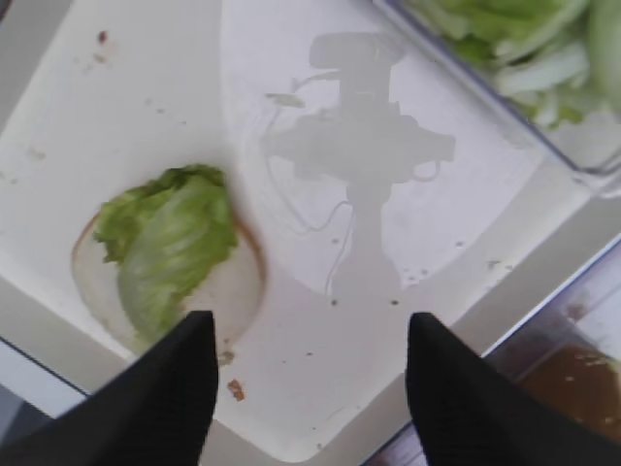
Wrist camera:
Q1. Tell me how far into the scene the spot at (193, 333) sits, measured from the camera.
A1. 0.110 m, roughly.

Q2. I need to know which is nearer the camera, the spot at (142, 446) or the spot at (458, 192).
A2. The closer one is the spot at (142, 446).

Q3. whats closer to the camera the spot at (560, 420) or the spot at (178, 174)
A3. It looks like the spot at (560, 420) is nearer.

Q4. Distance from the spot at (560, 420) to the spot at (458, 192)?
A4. Best guess: 0.152 m.

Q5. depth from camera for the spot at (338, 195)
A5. 0.223 m from the camera.

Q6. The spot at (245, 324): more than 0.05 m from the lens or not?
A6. Yes

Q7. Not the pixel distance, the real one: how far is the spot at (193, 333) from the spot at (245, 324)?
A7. approx 0.013 m

